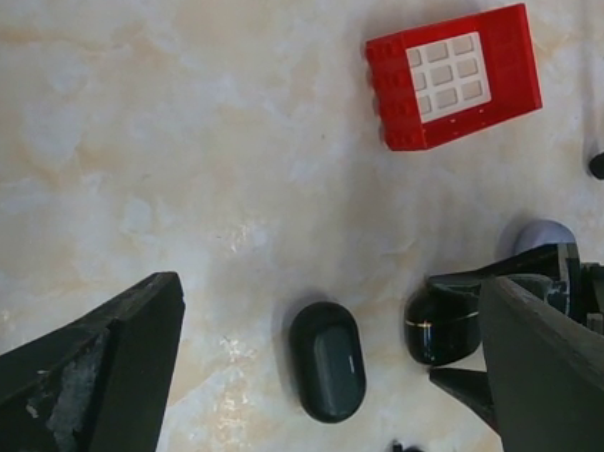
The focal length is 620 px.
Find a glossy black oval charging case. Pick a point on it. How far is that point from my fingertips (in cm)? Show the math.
Where the fingertips would meet: at (325, 292), depth ~ 14.9 cm
Glossy black oval charging case: at (326, 344), depth ~ 32.1 cm
Forward = object depth - fingertip depth = 32.1 - 14.9 = 17.2 cm
Right of the fingertips ~ 0.0 cm
Down from the fingertips ~ 4.9 cm
Total distance = sqrt(forward**2 + right**2 + down**2) = sqrt(17.2**2 + 0.0**2 + 4.9**2) = 17.9 cm
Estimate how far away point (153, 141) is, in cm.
29.2
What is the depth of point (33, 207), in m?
0.267
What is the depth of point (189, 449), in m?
0.311
